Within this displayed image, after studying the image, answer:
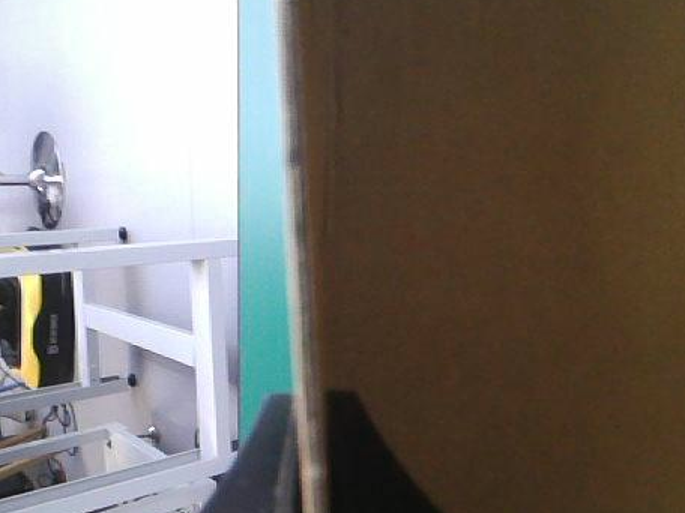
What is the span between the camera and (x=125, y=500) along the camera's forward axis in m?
1.59

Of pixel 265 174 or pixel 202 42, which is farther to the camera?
pixel 202 42

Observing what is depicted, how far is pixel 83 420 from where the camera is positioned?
2961mm

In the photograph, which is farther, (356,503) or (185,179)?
(185,179)

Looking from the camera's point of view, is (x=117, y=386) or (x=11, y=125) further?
(x=11, y=125)

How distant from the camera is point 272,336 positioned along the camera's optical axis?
0.51m

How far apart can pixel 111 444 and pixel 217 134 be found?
4.069 ft

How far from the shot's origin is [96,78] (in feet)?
8.69

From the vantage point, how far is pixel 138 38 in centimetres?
235.5

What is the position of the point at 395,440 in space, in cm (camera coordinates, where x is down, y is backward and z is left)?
(3.8, -15.5, -1.1)

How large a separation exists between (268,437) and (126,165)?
8.369 feet

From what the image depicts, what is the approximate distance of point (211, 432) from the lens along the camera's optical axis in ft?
5.83

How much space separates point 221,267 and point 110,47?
1150mm

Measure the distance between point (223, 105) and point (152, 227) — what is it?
59.7cm

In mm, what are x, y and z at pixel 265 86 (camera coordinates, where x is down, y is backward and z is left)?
(-113, -488, 51)

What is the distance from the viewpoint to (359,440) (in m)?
0.10

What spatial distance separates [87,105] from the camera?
2.75 m
